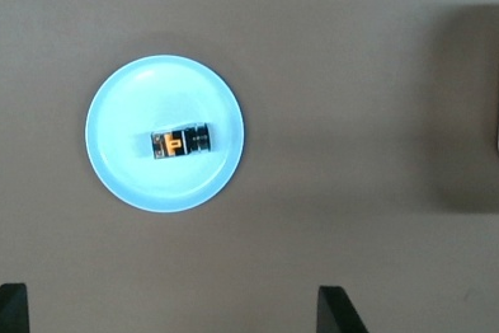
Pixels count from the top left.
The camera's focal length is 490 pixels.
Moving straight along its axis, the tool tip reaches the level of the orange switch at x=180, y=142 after 401 mm.
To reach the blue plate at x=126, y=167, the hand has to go left.
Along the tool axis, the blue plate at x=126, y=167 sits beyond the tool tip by 433 mm.
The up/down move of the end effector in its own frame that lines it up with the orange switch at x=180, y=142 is 10 mm up.
